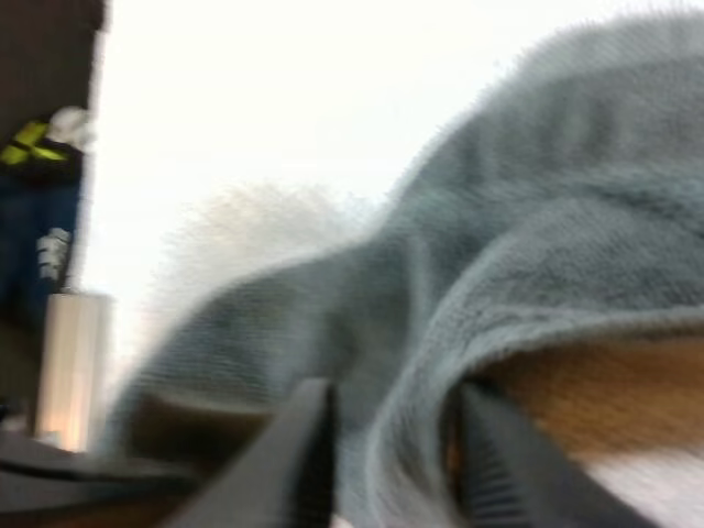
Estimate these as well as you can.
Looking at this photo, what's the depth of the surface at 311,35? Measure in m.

The surface at 311,35 sits about 0.35 m away.

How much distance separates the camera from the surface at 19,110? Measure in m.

I'd estimate 0.92 m.

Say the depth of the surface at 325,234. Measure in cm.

34 cm, roughly.

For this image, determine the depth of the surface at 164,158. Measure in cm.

I'd say 48 cm.

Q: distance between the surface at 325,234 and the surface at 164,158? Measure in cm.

Straight line: 20 cm.

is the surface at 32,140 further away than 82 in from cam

No

